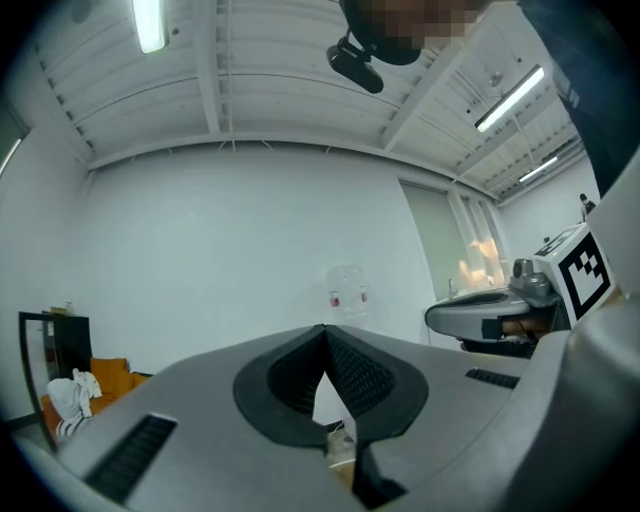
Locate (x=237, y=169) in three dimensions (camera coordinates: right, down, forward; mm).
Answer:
(-844, -874, 1389)

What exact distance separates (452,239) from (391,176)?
59.66 inches

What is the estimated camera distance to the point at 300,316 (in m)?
1.19

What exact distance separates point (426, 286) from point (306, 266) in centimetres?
135.8

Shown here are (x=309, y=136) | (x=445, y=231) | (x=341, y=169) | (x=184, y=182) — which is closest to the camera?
(x=184, y=182)

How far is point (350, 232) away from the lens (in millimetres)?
1503

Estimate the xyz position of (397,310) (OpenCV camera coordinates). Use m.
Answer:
(0.749, 0.537, 1.410)

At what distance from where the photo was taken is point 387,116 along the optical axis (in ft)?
4.76

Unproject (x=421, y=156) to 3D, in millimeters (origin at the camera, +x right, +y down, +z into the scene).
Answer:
(1632, -1589, 2028)

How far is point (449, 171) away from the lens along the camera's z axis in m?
2.22

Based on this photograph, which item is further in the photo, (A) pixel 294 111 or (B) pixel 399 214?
(B) pixel 399 214

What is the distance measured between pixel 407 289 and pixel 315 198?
1.31m

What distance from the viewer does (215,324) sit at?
1014 millimetres

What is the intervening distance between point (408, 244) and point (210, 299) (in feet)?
6.50

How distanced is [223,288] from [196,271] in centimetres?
26.1

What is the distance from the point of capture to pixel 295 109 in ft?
4.28

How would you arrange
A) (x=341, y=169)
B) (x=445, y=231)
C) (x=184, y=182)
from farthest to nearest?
(x=445, y=231) > (x=341, y=169) > (x=184, y=182)

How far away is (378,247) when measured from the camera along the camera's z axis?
5.063 feet

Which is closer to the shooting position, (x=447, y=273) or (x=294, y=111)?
(x=294, y=111)

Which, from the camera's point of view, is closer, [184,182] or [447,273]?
[184,182]

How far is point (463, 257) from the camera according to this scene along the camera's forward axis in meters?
2.18

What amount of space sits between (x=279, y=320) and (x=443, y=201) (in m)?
3.29

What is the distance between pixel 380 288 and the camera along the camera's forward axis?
4.678 feet
